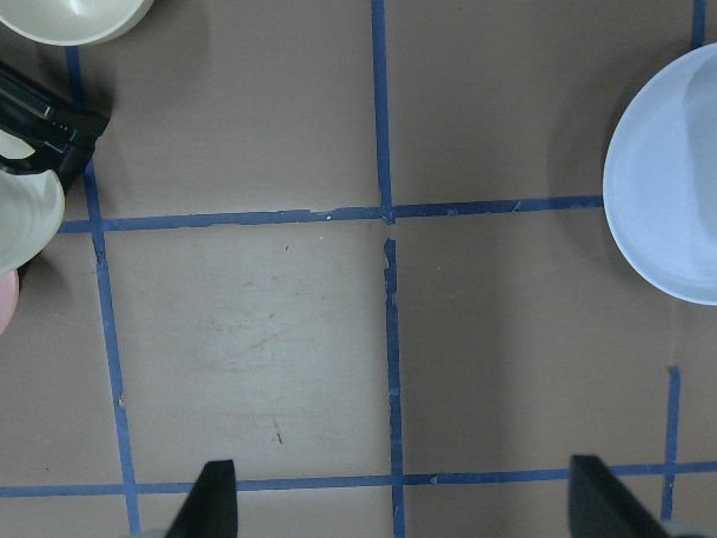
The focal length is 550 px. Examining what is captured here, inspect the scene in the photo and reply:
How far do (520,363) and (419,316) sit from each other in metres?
0.097

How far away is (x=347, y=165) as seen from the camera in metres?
0.441

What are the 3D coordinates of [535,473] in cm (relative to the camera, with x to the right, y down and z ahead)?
(15.8, 18.3, 48.6)

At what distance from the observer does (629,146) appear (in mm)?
429

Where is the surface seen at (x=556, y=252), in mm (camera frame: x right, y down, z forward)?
(163, -14, 452)

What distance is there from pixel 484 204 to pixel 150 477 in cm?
38.0

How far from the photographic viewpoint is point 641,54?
42.4 centimetres

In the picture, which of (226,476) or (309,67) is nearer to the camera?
(226,476)

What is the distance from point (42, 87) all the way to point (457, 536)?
51.5cm

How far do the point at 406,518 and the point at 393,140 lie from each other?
1.099 ft

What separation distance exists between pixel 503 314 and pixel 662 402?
6.33 inches

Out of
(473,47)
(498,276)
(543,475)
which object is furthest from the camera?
(543,475)

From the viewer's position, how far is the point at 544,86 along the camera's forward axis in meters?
0.429

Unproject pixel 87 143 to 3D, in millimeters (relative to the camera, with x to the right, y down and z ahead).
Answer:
(-211, -98, 426)

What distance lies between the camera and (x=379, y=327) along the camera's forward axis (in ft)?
1.523

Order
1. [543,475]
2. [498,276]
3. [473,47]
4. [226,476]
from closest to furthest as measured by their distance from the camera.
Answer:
[226,476]
[473,47]
[498,276]
[543,475]

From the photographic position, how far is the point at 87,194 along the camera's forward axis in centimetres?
44.6

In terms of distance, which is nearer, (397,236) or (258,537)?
(397,236)

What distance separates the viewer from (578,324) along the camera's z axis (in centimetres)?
46.2

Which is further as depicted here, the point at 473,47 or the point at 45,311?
the point at 45,311

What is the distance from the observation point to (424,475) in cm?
48.7

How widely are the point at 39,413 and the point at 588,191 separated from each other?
19.97 inches

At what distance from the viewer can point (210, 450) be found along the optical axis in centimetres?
48.5
